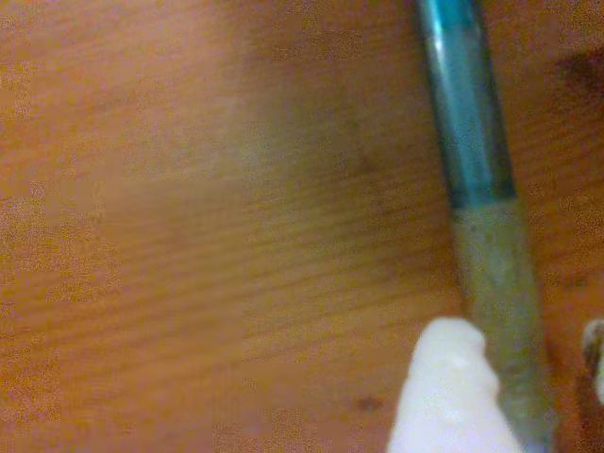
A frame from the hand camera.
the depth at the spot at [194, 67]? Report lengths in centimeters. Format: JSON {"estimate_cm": 7.3}
